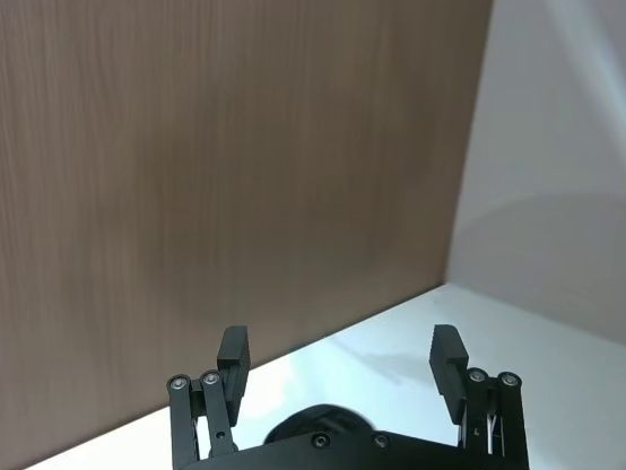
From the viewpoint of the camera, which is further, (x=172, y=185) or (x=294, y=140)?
(x=294, y=140)

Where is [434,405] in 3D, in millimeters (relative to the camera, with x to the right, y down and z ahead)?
(146, 204, 522)

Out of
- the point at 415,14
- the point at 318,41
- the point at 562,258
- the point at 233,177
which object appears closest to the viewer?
the point at 233,177

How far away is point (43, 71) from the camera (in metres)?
0.32

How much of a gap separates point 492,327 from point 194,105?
1.966 feet

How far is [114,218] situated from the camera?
15.21 inches

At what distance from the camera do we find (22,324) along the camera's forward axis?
354mm

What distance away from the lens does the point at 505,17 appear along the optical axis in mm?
739

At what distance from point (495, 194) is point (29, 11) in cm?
73.0

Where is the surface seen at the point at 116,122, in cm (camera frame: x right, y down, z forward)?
(-16.0, -9.2, 36.8)

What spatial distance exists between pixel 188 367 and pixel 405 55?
1.614 feet

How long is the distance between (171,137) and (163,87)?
4.3cm

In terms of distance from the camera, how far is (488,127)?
792 mm

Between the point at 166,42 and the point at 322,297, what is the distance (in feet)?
1.26

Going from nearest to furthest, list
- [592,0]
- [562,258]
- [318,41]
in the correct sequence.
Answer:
[318,41], [592,0], [562,258]

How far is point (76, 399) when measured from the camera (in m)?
0.40

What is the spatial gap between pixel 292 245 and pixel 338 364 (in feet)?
0.57

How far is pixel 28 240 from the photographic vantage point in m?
0.34

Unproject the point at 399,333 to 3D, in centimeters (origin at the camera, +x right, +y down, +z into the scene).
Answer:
(13.6, 15.5, 69.1)

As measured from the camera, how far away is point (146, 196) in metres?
0.40

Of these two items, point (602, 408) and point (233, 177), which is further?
point (602, 408)

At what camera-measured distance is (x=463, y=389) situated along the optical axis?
6.01 inches

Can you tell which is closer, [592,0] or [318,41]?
[318,41]
